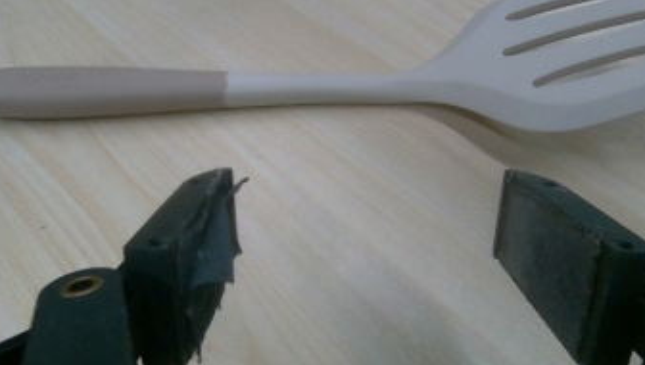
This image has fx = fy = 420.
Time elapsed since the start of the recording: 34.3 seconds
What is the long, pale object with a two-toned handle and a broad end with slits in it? A slotted spatula
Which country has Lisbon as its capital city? Lisbon is the capital city of Portugal.
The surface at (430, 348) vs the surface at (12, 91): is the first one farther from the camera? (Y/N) N
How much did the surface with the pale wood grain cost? The price of the surface cannot be determined from the photo.
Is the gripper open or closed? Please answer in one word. Open
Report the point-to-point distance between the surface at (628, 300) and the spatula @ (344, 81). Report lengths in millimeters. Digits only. 138
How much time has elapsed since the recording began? The elapsed time since the recording began is 34.3 seconds.
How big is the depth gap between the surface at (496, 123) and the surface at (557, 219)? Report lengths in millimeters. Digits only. 101
